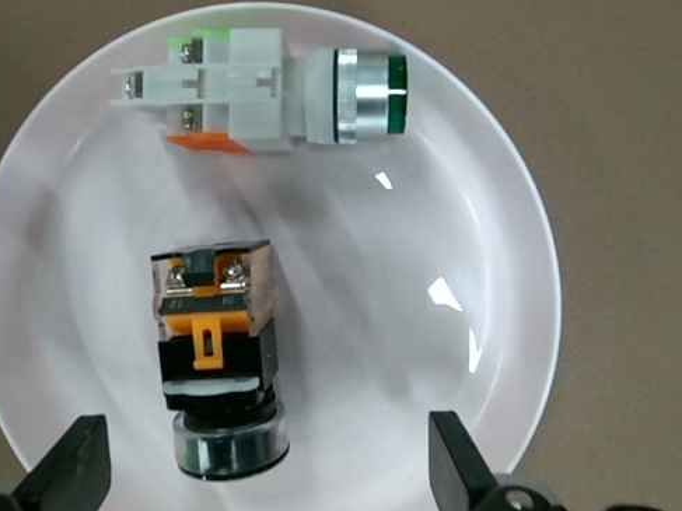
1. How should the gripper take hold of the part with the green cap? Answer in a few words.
Gently, across its pale body
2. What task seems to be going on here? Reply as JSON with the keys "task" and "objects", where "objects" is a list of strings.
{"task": "picking up parts from a plate", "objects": ["part with a green cap", "black and orange part"]}
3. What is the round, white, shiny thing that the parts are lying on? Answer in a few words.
A white plate
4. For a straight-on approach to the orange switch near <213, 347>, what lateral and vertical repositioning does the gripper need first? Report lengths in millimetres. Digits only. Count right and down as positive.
[-15, -27]
